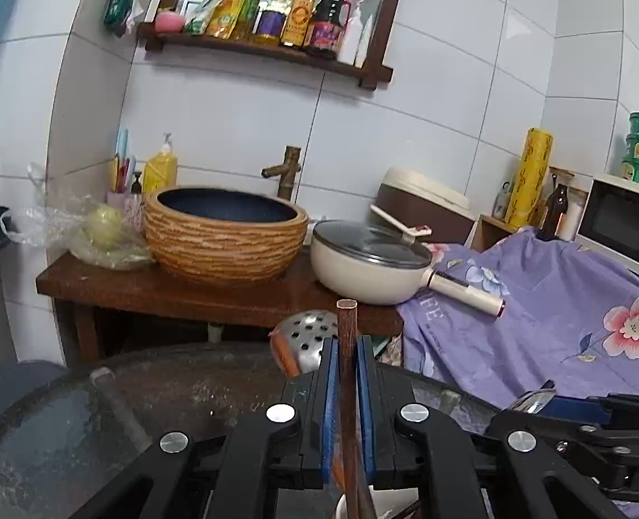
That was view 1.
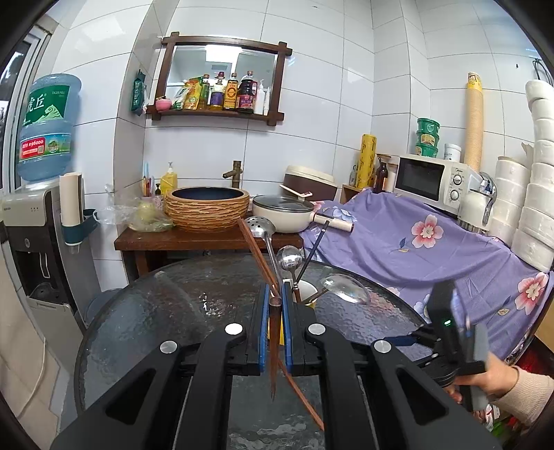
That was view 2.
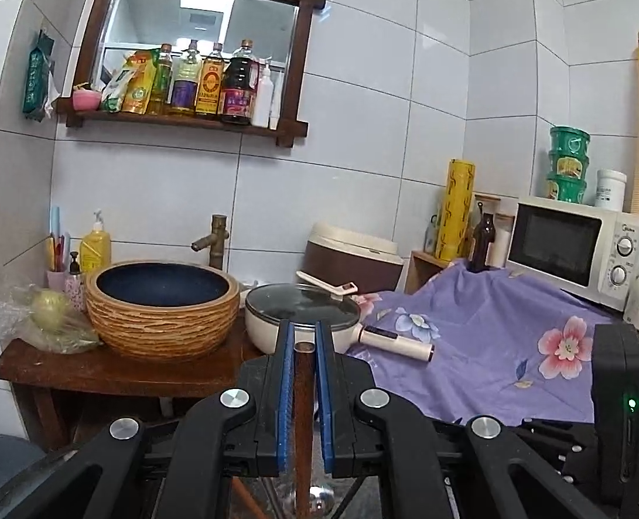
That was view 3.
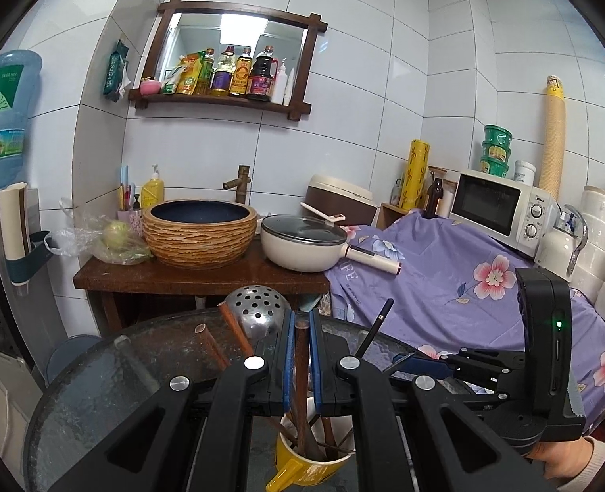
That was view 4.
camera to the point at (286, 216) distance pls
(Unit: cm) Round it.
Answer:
87 cm.
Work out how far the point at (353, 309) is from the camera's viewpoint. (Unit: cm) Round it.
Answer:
73 cm.
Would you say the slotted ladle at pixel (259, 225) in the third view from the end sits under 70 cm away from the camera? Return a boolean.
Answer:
True
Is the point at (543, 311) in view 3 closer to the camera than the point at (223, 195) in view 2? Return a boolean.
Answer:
True
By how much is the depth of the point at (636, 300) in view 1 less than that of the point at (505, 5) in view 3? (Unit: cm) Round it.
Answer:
46 cm.
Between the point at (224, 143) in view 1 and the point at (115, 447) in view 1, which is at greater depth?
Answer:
The point at (224, 143) in view 1.
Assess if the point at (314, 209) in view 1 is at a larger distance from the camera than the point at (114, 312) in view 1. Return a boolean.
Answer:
True
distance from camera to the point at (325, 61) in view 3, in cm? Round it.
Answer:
106 cm.
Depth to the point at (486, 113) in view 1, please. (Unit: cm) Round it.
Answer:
107 cm.
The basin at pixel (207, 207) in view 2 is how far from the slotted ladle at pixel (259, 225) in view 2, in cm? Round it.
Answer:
45 cm.
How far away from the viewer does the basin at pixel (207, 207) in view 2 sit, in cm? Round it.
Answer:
76 cm.
